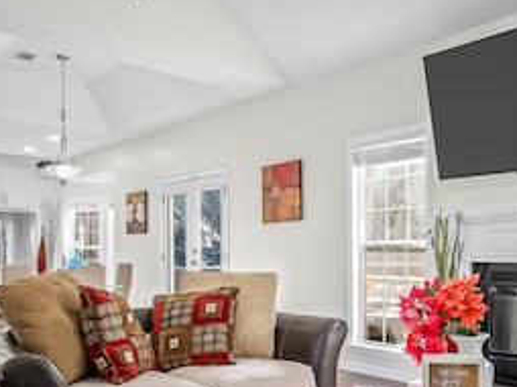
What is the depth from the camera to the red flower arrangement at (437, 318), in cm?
182.1
